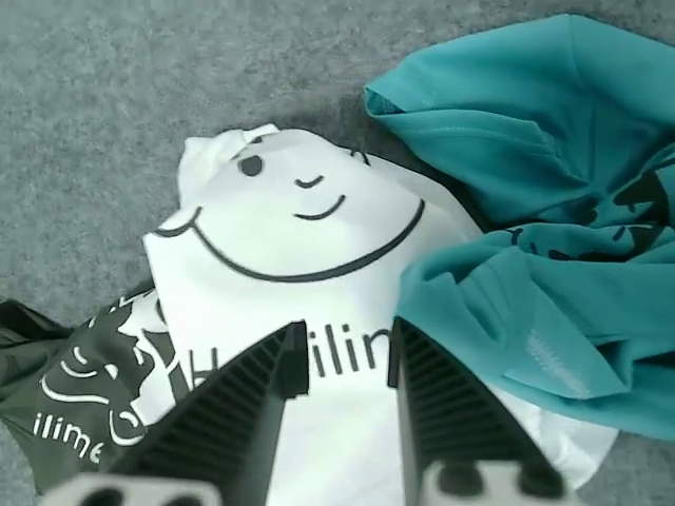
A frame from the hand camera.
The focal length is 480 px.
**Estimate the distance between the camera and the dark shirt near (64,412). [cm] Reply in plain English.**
Somewhere near 28.0 centimetres.

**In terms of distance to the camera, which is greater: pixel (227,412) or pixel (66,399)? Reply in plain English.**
The farther one is pixel (66,399).

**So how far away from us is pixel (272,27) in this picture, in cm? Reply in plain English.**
Approximately 29.4 centimetres.

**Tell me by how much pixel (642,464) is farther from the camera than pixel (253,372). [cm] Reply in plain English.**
Just about 12.1 centimetres.

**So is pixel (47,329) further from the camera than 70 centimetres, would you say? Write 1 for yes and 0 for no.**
0

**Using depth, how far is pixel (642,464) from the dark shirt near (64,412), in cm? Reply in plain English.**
Approximately 31.1 centimetres.

